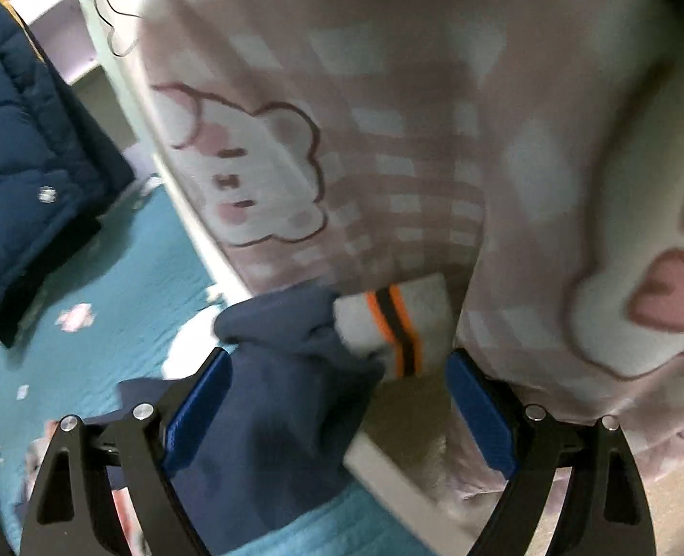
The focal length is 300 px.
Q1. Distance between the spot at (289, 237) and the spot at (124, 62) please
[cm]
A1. 80.0 centimetres

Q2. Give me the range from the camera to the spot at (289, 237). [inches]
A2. 4.9 inches

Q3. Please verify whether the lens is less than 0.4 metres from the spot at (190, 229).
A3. yes

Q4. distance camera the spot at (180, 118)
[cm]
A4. 7.8 centimetres

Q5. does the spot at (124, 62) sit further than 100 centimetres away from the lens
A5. no

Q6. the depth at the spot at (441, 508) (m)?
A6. 0.096 metres

